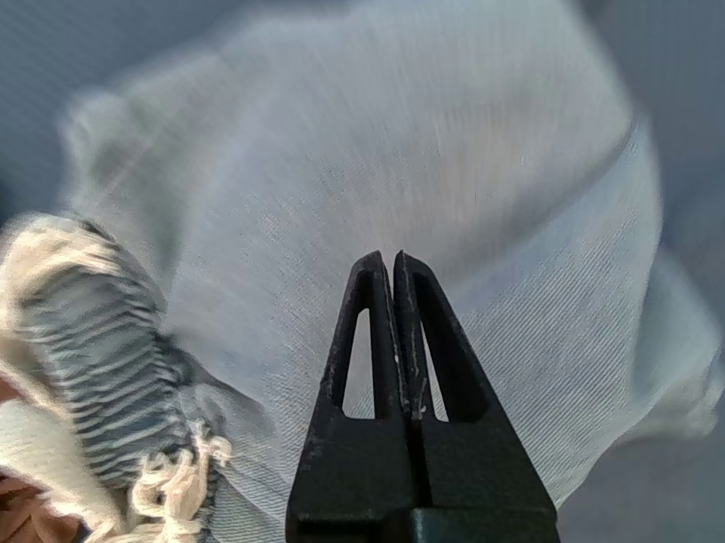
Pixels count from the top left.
The range from the camera to the point at (x=326, y=129) is 20.6 centimetres.
The point at (x=418, y=28) sits 19.5 centimetres from the camera.
The estimated depth of the point at (x=139, y=371) from the camera is 19.2 centimetres.
The depth of the point at (x=650, y=32) is 21.2 centimetres.
The straight-line distance between the point at (x=139, y=371) and the point at (x=418, y=28) is 17.8 centimetres.
